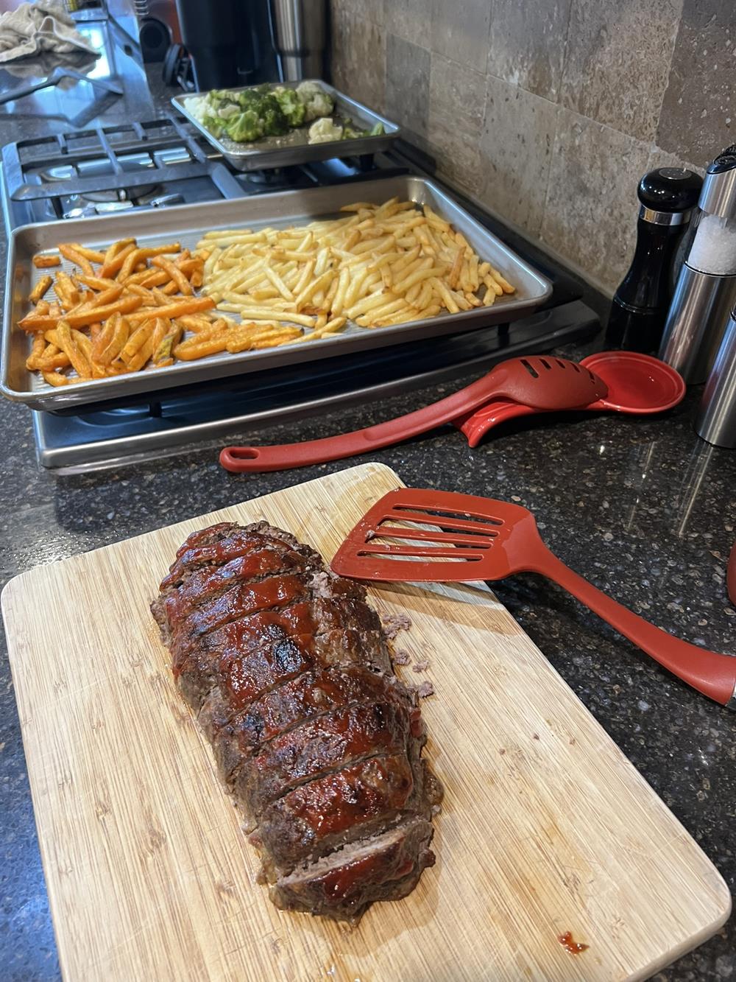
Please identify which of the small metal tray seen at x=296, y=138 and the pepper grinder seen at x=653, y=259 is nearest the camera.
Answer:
pepper grinder
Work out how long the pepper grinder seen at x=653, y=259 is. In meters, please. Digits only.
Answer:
0.162
